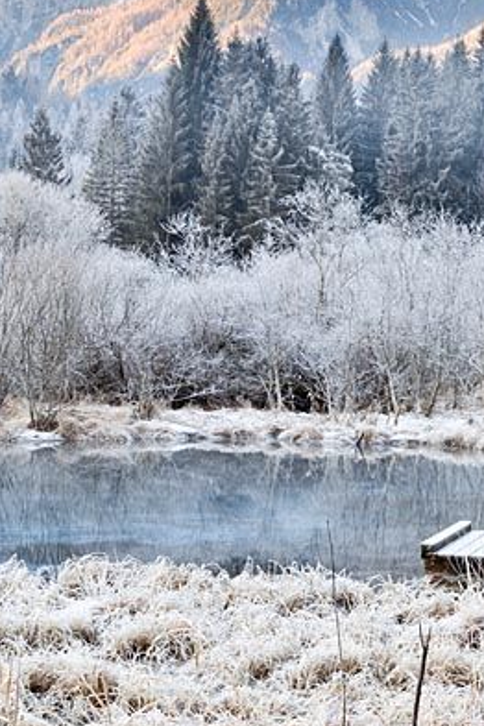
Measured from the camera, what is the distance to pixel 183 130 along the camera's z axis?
130ft

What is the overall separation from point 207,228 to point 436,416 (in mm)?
14064

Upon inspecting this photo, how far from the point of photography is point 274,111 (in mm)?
40231

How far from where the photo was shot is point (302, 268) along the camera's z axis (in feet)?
94.4

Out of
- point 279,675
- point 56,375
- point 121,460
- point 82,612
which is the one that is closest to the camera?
point 279,675

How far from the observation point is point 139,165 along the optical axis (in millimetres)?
38382

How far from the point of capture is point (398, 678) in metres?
4.86

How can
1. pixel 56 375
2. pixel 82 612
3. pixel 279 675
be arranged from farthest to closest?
pixel 56 375, pixel 82 612, pixel 279 675

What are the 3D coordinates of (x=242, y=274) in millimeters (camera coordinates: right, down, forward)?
(29, -2417, 30078)

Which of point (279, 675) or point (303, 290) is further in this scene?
point (303, 290)

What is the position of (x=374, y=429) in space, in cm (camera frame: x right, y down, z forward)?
(255, 129, 2075)

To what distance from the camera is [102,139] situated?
39.2 meters

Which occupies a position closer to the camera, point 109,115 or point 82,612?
point 82,612

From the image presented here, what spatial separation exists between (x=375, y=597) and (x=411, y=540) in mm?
3125

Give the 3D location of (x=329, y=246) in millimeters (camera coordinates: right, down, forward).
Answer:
(2315, -3039, 28806)

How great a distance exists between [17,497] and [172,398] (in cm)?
1292

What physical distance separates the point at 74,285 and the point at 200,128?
1826 centimetres

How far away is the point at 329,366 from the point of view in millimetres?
24279

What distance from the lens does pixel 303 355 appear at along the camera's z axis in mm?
25219

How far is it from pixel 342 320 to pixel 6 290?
7.67 m

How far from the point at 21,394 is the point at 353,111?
25.0 metres

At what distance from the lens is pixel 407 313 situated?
24307 mm

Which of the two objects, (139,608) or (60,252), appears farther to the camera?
(60,252)
